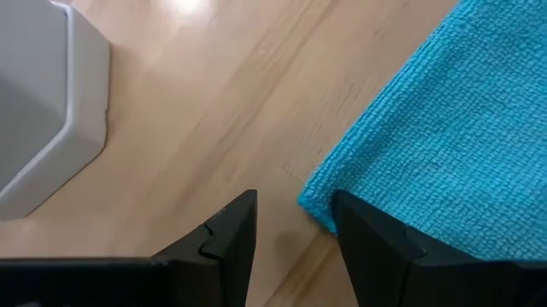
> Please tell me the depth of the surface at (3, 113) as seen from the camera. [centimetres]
11.2 cm
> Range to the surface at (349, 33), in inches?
4.4 in
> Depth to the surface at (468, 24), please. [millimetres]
101 mm
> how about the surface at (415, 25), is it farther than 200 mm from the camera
No
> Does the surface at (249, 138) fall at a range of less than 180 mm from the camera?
Yes
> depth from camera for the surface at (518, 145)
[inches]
3.7 in
